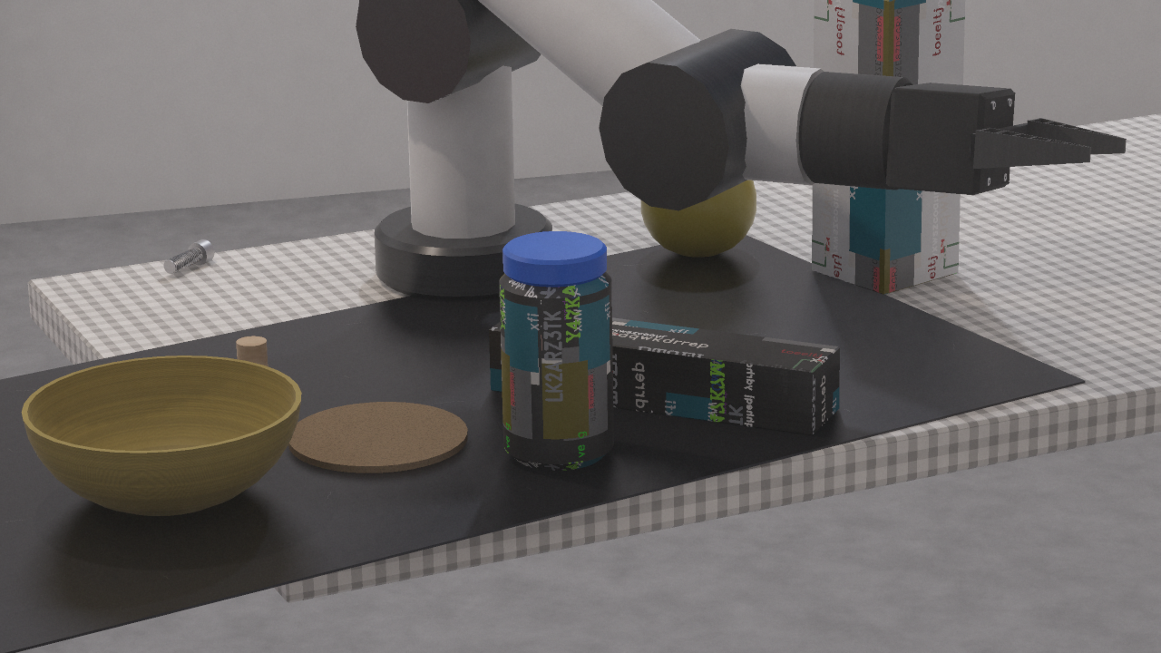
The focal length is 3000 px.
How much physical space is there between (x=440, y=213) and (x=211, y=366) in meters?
0.299

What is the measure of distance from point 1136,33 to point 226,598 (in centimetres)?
425.6

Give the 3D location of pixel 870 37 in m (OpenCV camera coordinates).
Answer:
(0.181, -0.181, 1.873)

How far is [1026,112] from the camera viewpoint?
550.9cm

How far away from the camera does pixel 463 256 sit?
1.907 meters

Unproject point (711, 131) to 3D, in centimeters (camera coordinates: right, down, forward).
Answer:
(7.6, -11.2, 173.0)

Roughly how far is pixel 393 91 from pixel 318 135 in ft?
10.837

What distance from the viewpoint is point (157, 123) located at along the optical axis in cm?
510.2

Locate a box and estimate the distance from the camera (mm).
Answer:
(716, 375), 1696 mm

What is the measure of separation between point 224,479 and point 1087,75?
4.150 metres

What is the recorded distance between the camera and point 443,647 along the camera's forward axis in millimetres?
3466

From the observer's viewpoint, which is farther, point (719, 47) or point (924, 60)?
point (924, 60)

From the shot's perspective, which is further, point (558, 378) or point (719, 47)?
point (719, 47)

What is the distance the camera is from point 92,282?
6.473 ft

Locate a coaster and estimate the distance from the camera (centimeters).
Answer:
(378, 437), 168.1 centimeters

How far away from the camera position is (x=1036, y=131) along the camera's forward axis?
174.7 cm

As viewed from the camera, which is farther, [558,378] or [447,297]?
[447,297]

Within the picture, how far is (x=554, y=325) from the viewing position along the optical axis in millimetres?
1606

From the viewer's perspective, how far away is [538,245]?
162.5cm
